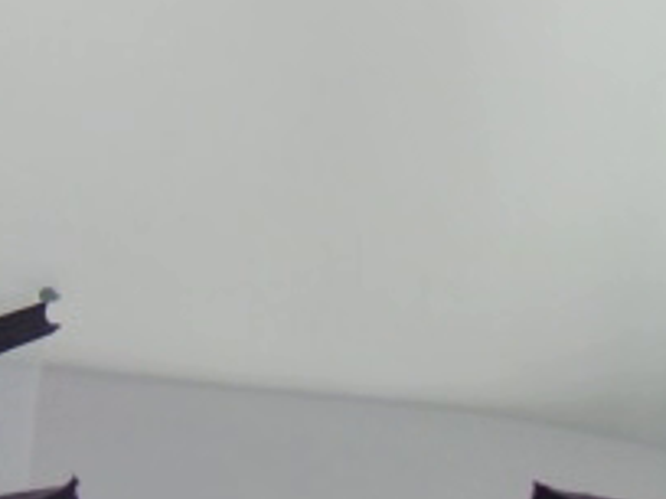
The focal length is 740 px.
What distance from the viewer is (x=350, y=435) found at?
0.682 meters

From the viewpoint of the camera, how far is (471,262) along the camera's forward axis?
79.7 cm

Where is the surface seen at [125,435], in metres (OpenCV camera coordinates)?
(-0.181, 0.161, 0.617)

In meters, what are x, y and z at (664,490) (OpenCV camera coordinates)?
(0.303, 0.214, 0.602)

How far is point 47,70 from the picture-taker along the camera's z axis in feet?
2.469

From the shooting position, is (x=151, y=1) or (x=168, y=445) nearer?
(x=168, y=445)

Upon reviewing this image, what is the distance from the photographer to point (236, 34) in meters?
0.757

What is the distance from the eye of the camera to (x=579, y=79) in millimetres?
775

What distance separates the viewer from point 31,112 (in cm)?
75.8

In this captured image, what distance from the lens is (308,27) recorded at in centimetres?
75.9

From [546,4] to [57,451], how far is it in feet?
2.177

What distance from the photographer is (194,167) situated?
2.538 ft

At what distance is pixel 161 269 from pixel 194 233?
53mm

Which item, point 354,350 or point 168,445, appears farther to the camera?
point 354,350

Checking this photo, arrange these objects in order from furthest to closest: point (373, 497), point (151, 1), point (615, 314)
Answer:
point (615, 314), point (151, 1), point (373, 497)

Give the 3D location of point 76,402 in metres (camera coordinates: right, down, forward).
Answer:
(-0.248, 0.146, 0.678)

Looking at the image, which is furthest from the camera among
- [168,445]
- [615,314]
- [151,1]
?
[615,314]

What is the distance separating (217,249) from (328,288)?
0.126 m

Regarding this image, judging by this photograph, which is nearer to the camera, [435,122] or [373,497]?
[373,497]

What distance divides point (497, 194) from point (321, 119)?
0.204 meters

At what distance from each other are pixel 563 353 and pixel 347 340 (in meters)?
0.248

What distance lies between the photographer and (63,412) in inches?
25.61

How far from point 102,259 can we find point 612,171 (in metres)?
0.570
